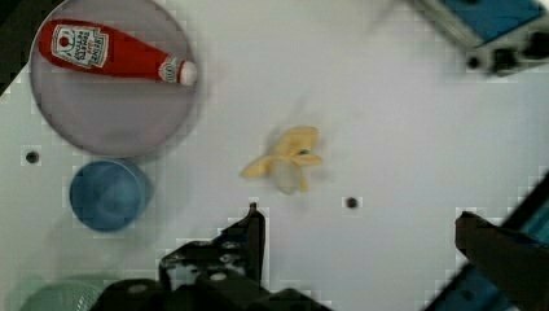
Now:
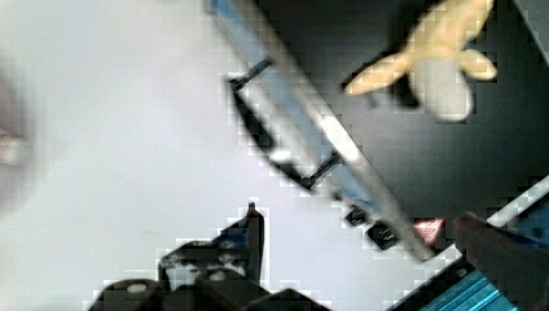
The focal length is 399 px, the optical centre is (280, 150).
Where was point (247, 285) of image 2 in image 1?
on the gripper
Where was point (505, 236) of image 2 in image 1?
on the gripper
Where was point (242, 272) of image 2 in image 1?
on the gripper
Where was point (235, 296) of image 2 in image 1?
on the gripper
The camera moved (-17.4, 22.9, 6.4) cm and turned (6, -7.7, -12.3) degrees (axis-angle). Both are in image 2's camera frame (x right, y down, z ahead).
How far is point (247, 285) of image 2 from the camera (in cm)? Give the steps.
Same point in image 1: it moves with the camera, so can't triangulate
Depth ~ 9.9 cm
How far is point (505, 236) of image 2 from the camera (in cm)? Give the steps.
Same point in image 1: it moves with the camera, so can't triangulate
Depth ~ 13.6 cm
